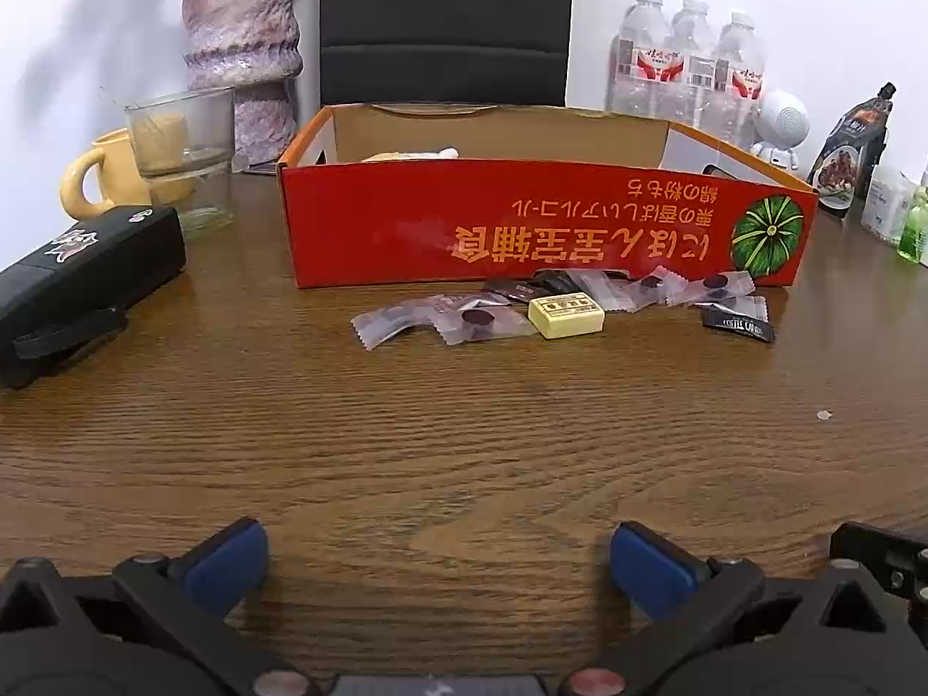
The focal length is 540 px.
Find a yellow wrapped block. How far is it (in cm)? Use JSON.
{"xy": [568, 314], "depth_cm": 24.6}
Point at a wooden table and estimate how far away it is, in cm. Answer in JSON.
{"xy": [446, 428], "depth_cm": 19.9}
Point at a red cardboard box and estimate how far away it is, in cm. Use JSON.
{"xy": [545, 230], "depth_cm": 27.6}
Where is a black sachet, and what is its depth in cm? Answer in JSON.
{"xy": [739, 325], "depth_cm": 25.9}
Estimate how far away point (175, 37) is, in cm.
51.0
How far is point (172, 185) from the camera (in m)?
0.329
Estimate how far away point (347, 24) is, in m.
0.439
